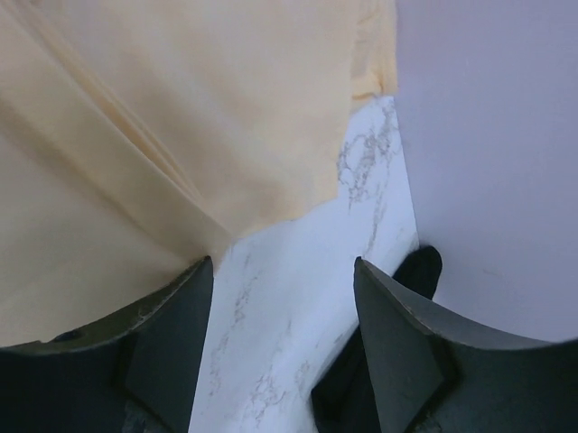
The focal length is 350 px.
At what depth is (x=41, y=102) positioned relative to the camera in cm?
13.1

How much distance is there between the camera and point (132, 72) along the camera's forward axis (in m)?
0.154

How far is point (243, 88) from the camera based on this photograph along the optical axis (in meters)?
0.200

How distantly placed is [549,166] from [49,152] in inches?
13.49

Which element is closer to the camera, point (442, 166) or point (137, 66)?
point (137, 66)

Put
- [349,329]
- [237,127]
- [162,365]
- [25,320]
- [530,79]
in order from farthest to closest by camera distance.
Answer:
1. [349,329]
2. [530,79]
3. [237,127]
4. [25,320]
5. [162,365]

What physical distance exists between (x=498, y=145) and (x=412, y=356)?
0.937 feet

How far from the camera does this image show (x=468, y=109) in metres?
0.299

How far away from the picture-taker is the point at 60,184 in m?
0.140

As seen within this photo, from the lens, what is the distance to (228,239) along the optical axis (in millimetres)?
207

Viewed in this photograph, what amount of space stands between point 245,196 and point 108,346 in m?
0.156

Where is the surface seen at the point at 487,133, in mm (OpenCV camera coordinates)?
(172, -72, 301)

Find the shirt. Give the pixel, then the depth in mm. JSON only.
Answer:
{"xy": [181, 108], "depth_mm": 174}

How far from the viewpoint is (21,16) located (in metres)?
0.123

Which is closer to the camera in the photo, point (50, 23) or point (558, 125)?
point (50, 23)

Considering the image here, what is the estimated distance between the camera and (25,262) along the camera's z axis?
13.4 cm

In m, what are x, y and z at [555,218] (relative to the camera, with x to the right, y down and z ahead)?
(0.239, 0.001, 0.311)

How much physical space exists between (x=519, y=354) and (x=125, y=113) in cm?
15.9
